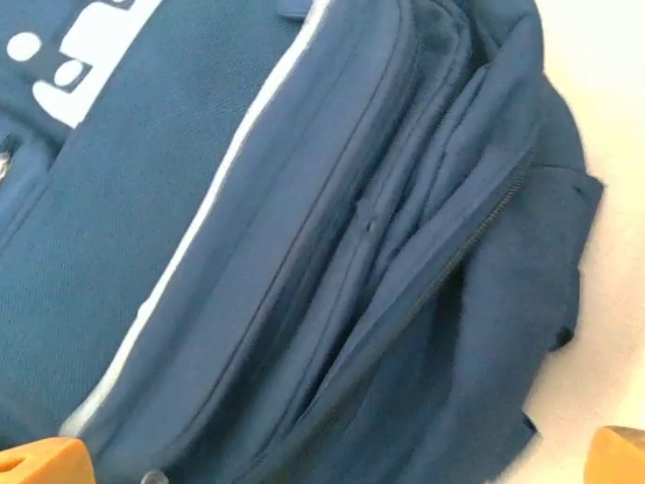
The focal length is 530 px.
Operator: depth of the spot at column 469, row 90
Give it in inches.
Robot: Estimated at 7.7 inches.
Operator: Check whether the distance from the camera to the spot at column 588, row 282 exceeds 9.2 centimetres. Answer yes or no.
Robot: yes
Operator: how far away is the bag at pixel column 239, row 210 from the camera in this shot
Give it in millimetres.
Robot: It's 204 millimetres away.
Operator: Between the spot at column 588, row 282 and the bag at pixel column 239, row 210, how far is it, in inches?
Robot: 5.6 inches or so.
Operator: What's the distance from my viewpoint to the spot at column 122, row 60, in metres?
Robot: The spot at column 122, row 60 sits about 0.273 metres away.
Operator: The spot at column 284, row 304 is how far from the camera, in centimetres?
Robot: Estimated at 18.5 centimetres.
